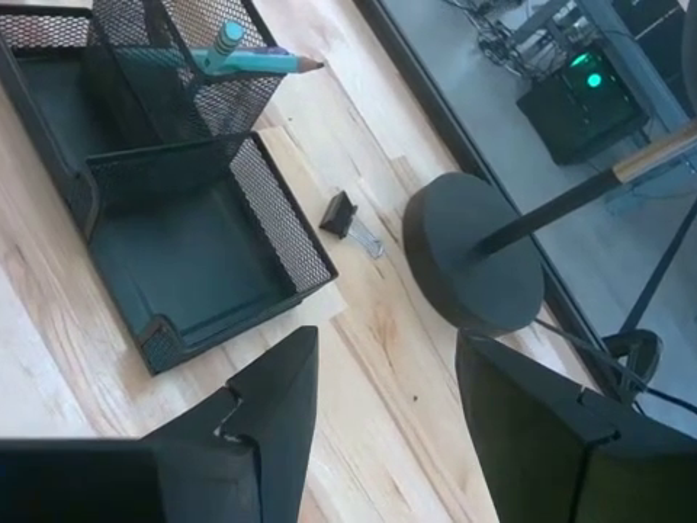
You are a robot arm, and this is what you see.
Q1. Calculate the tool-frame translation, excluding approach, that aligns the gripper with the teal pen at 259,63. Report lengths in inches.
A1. 2.1 in to the left, 2.6 in up.

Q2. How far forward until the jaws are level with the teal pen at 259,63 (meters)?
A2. 0.152 m.

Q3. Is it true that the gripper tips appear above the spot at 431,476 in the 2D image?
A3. Yes.

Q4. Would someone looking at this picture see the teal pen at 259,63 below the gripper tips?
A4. No.

